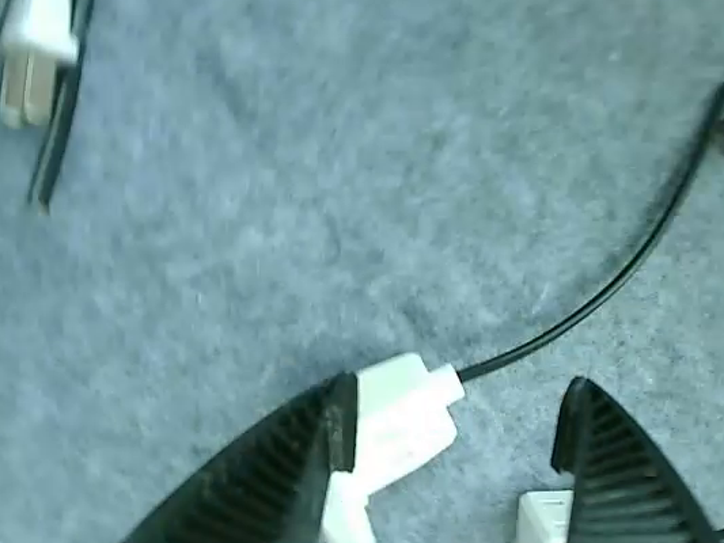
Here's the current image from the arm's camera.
1. distance the small white block at (542, 539) and pixel (660, 44)
Measure in cm. Return JSON.
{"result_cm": 15.4}
2. Pixel (402, 162) — depth (cm)? Return JSON.
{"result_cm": 18.4}
3. How far is pixel (317, 257) from pixel (338, 40) (cm)? Return JSON.
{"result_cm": 6.3}
4. Can you tell how far the small white block at (542, 539) is from the camera (cm)? Return JSON.
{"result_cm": 17.5}
5. If I'm looking through this camera, how far away is pixel (338, 40) (cm)? Return JSON.
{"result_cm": 17.8}
6. How far back from the lens is pixel (268, 133) (cm)? Return JSON.
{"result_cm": 18.1}
